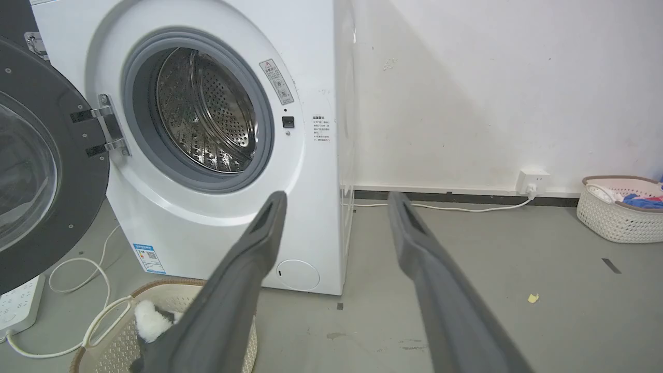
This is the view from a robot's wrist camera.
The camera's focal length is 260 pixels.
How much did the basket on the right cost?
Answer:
The photo doesn't show a price for the basket, so I can't tell what it cost.
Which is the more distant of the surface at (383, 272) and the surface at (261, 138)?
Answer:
I'd go with the surface at (383, 272).
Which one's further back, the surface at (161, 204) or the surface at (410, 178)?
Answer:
My answer is the surface at (410, 178).
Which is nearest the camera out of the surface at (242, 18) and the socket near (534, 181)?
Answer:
The surface at (242, 18) is closer to the camera.
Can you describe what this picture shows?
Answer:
A gripper's two dark fingers reach toward a white front-loading washing machine with its round door open, with a basket of items on the grey floor in front of it and another by the wall on the right.
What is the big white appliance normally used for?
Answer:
It is normally used for washing clothes and other laundry.
